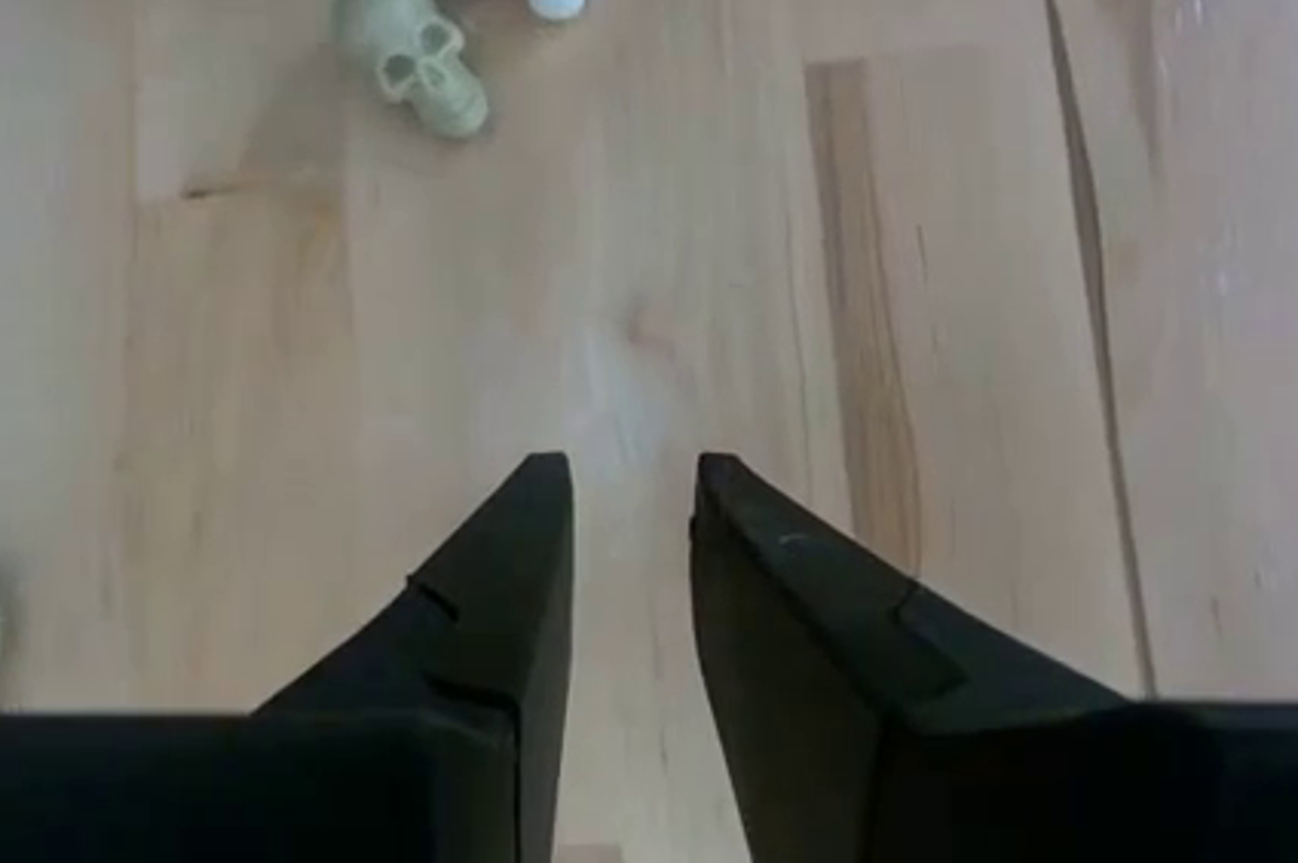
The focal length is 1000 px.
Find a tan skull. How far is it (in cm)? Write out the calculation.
Position in the image: (399, 41)
Endpoints: (380, 88), (452, 25)
Span in pixels = sqrt((452 - 380)^2 + (88 - 25)^2) = 96 px
Actual span ≈ 1.7 cm
Depth = focal length * actual span / span in pixels = 1000 * 1.7 / 96 = 17.7 cm
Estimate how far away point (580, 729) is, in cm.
17.3
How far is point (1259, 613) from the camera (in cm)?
16.1
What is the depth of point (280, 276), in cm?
19.1
